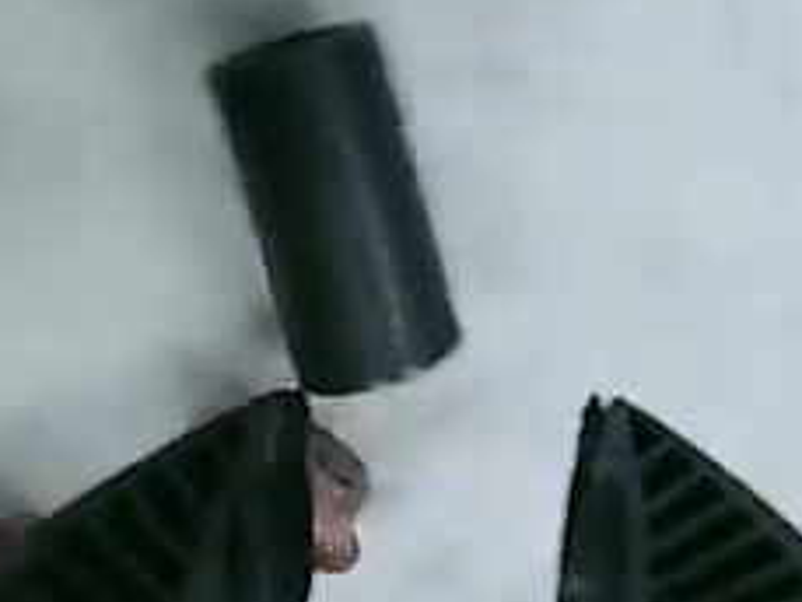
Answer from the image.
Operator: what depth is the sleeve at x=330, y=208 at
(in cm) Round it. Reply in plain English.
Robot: In camera coordinates, the sleeve at x=330, y=208 has a depth of 15 centimetres.
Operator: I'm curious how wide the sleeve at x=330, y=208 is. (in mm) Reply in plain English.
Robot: The true width of the sleeve at x=330, y=208 is 17 millimetres.
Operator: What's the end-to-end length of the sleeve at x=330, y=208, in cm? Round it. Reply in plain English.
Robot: The object referred to as the sleeve at x=330, y=208 is roughly 4 centimetres long.
